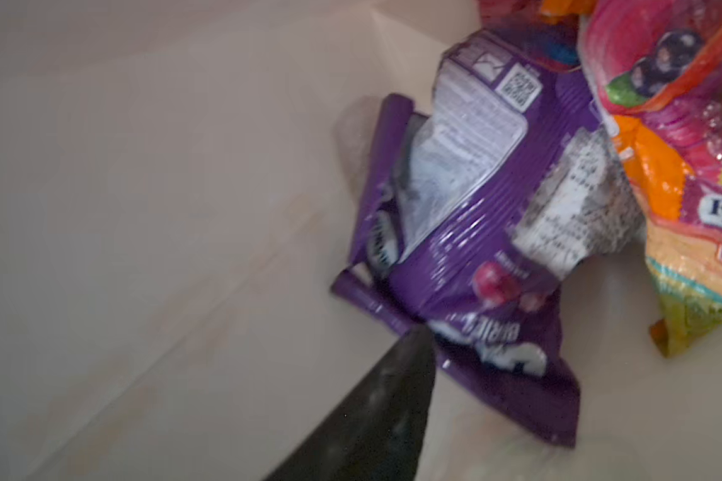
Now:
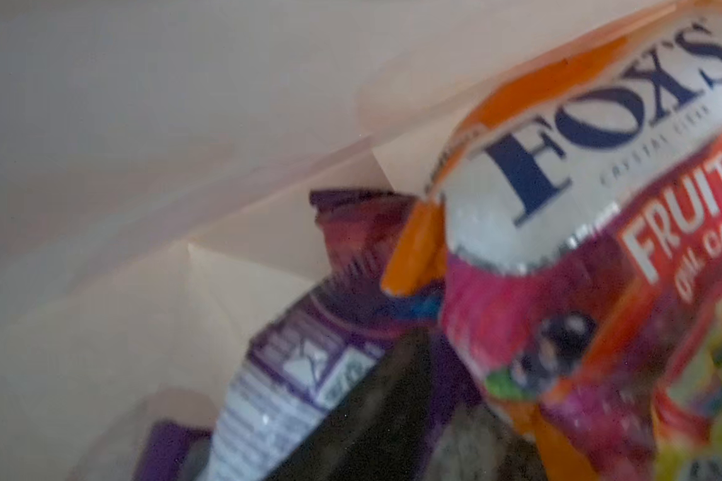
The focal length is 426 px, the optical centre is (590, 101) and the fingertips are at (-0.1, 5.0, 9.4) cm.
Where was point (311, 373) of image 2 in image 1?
[493, 73]
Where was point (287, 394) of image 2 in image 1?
[479, 82]
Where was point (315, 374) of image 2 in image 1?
[495, 74]
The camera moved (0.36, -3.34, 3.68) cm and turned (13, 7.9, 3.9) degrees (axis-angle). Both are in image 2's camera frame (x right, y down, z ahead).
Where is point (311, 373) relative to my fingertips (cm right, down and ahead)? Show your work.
Same point in image 1: (493, 73)
Lens distortion: small, but non-square pixels can throw off triangulation
Depth ~ 9.4 cm
Right of the camera ~ -6.2 cm
Down from the camera ~ 5.7 cm
Offset = (right, down, depth) - fingertips = (-6.2, 5.7, 9.4) - (-0.1, 5.0, 9.4) = (-6.1, 0.7, 0.0) cm
If I closed now, would that point be between the fingertips? no
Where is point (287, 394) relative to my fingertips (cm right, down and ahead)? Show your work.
Same point in image 1: (479, 82)
Lens distortion: small, but non-square pixels can throw off triangulation
Depth ~ 9.3 cm
Right of the camera ~ -6.7 cm
Down from the camera ~ 6.0 cm
Offset = (right, down, depth) - fingertips = (-6.7, 6.0, 9.3) - (-0.1, 5.0, 9.4) = (-6.6, 1.0, -0.1) cm
If I closed now, would that point be between the fingertips? no
